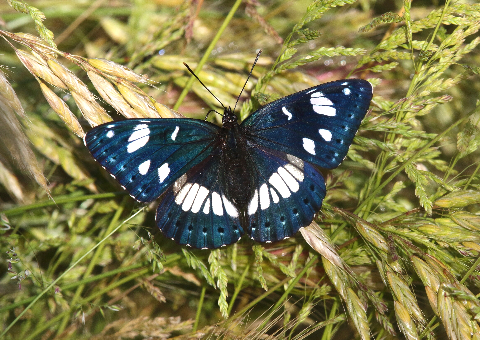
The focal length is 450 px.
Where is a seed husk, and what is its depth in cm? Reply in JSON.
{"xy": [116, 69], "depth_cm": 7.4}
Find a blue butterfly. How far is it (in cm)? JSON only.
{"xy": [235, 163], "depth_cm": 8.8}
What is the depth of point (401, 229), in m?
0.076
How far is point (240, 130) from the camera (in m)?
0.088
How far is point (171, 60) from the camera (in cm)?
10.2
